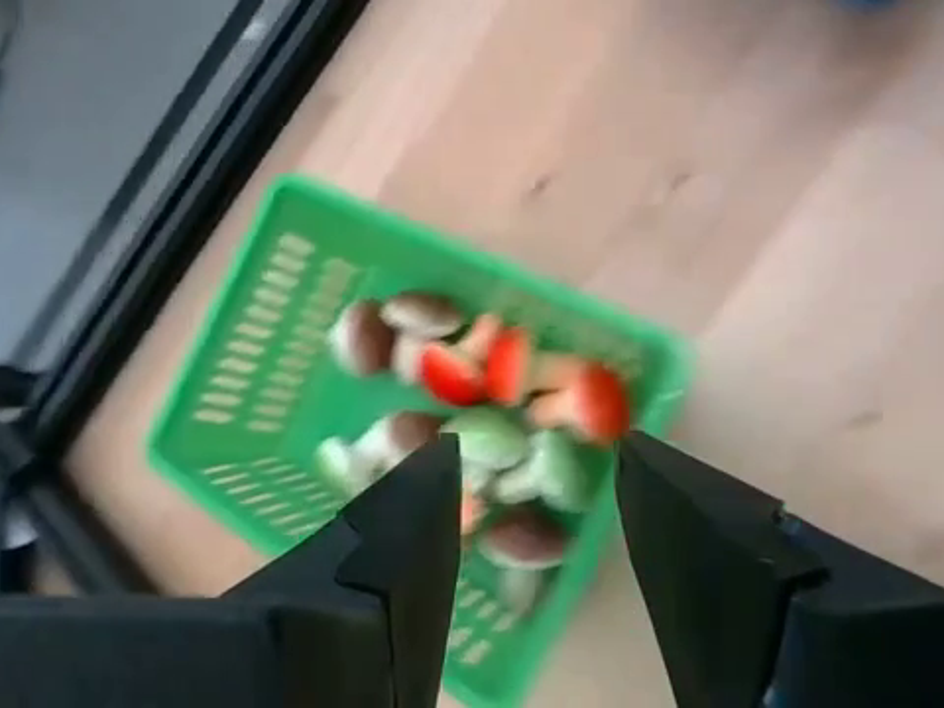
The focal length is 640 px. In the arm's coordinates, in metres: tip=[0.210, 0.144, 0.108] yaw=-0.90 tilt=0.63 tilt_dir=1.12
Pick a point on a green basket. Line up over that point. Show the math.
Green basket: at (264, 400)
Going straight down, the gripper lands at: (611, 484)
Gap right in the picture ~ -0.130 m
Gap up in the picture ~ 0.033 m
Picture right, in the arm's axes = (cos(yaw), sin(yaw)) = (cos(-0.90), sin(-0.90)) = (0.622, -0.783)
Picture up, in the arm's axes = (-sin(yaw), cos(yaw)) = (0.783, 0.622)
Move = gap right * picture right + gap up * picture up = -0.130 * (0.622, -0.783) + 0.033 * (0.783, 0.622) = (-0.055, 0.122) m
New position = tip + move = (0.210, 0.144) + (-0.055, 0.122) = (0.155, 0.266) m
Length of the move = sqrt((-0.055)**2 + 0.122**2) = 0.134 m
Lined up already (within 0.02 m)? 0.134 >= 0.02, so no
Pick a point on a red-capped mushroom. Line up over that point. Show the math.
Red-capped mushroom: at (587, 406)
Going straight down, the gripper lands at: (611, 484)
Gap right in the picture ~ -0.004 m
Gap up in the picture ~ 0.025 m
Picture right, in the arm's axes = (cos(yaw), sin(yaw)) = (cos(-0.90), sin(-0.90)) = (0.622, -0.783)
Picture up, in the arm's axes = (-sin(yaw), cos(yaw)) = (0.783, 0.622)
Move = gap right * picture right + gap up * picture up = -0.004 * (0.622, -0.783) + 0.025 * (0.783, 0.622) = (0.017, 0.019) m
New position = tip + move = (0.210, 0.144) + (0.017, 0.019) = (0.227, 0.163) m
Length of the move = sqrt(0.017**2 + 0.019**2) = 0.025 m
Lined up already (within 0.02 m)? 0.025 >= 0.02, so no
